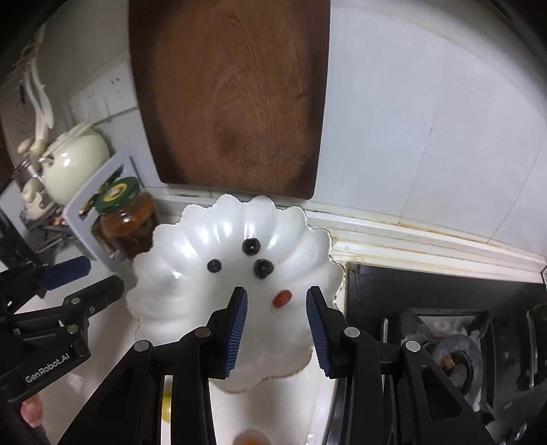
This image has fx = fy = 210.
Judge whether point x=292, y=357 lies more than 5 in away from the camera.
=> Yes
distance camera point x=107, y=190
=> 0.250 m
